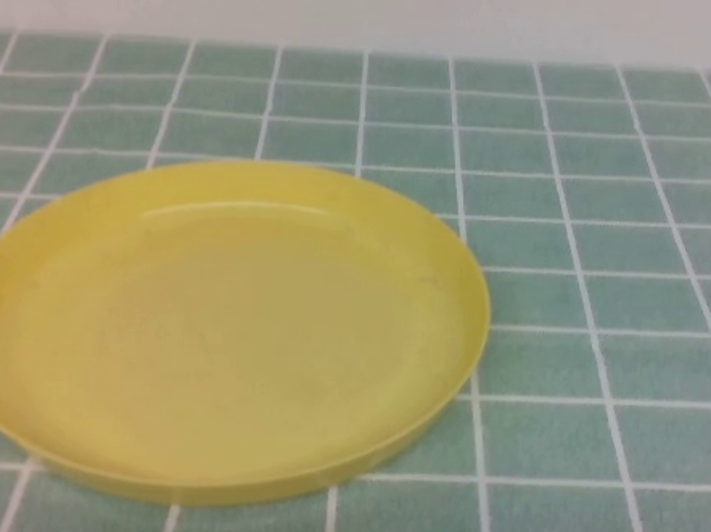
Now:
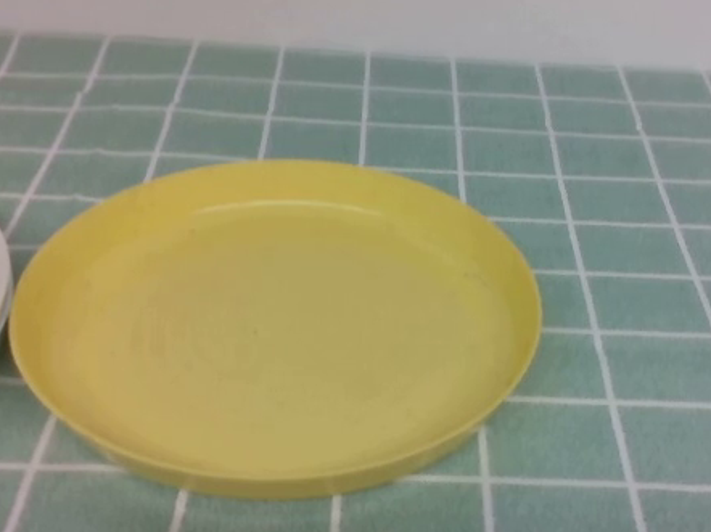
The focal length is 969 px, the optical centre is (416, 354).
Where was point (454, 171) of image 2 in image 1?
[452, 170]
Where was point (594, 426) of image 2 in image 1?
[590, 426]
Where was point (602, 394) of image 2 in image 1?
[599, 393]
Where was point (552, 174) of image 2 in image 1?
[549, 173]
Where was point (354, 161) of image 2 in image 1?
[350, 160]
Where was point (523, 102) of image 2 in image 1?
[521, 101]
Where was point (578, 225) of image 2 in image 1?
[575, 225]
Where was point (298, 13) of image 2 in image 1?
[296, 12]
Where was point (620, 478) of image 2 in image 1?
[616, 477]
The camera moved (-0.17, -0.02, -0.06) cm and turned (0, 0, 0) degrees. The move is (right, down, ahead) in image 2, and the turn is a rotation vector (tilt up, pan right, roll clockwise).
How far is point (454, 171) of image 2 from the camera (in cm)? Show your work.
Same point in image 1: (452, 170)
Lens distortion: small
Without the rotation = (452, 170) rotated by (0, 0, 0) degrees = (452, 170)
Shift in x = 452 − 454 = -2 px, too small to triangulate
Estimated depth ≈ 48.3 cm
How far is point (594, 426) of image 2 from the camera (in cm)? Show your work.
Same point in image 1: (590, 426)
Lens distortion: small
Without the rotation = (590, 426) rotated by (0, 0, 0) degrees = (590, 426)
Shift in x = 590 − 594 = -4 px, too small to triangulate
Estimated depth ≈ 35.8 cm
